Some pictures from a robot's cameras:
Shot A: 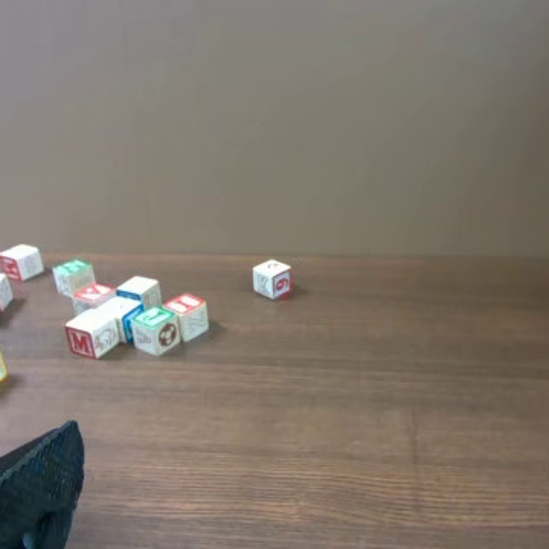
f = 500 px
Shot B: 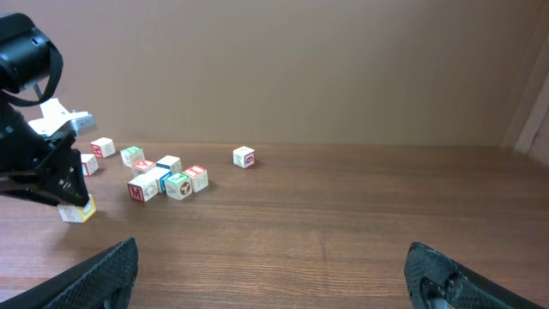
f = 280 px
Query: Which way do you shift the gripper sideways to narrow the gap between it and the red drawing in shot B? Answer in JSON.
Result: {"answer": "left"}
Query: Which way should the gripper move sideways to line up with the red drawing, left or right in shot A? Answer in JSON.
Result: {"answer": "left"}
